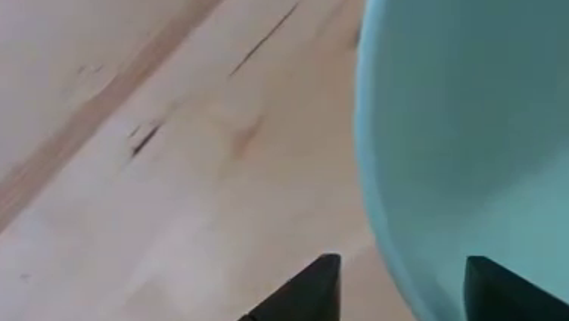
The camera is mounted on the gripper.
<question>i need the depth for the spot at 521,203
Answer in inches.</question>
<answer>5.5 inches.</answer>
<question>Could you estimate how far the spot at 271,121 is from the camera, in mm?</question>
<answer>162 millimeters.</answer>
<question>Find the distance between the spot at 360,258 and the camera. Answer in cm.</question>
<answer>17.2 centimeters.</answer>
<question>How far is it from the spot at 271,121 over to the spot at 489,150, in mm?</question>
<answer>69 millimeters.</answer>
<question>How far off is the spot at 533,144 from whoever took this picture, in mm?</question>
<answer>140 millimeters.</answer>
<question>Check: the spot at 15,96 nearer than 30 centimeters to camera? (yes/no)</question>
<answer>Yes.</answer>
